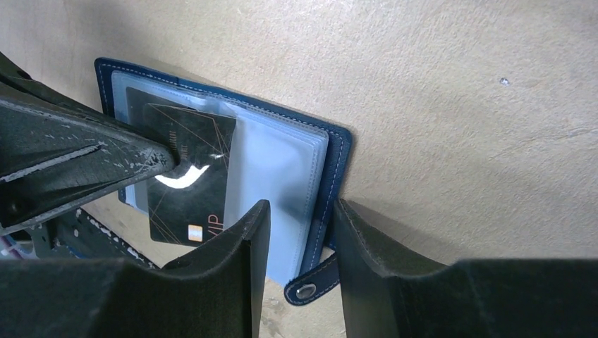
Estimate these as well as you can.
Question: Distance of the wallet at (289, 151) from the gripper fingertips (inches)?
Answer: Close to 1.1 inches.

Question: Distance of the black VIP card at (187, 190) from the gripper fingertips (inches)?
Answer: Close to 2.9 inches.

